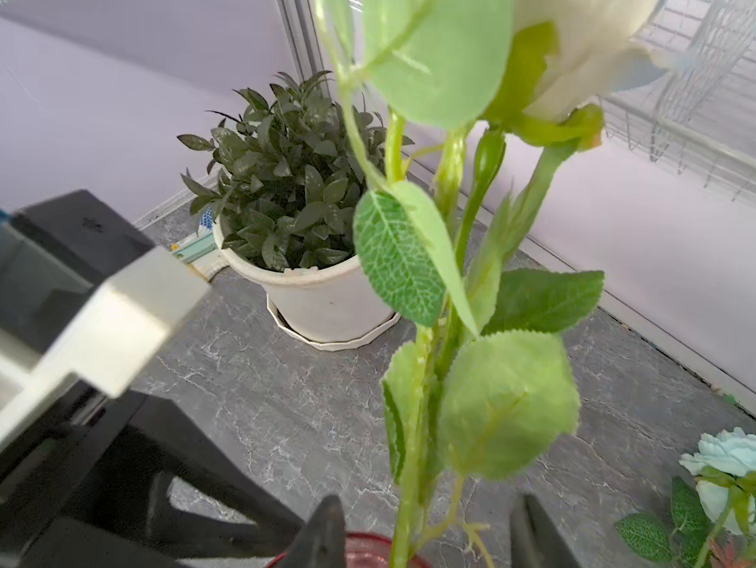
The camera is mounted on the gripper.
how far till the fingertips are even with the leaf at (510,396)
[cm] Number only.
2.5
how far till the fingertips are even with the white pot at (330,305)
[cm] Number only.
26.9
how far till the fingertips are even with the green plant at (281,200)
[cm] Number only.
29.1
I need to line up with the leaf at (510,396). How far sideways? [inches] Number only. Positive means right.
0.8
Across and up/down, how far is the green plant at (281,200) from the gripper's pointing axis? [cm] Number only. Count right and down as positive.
[-11.9, 2.6]
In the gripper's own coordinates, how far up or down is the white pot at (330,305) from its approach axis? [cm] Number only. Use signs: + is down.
10.6
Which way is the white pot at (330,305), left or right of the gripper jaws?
left
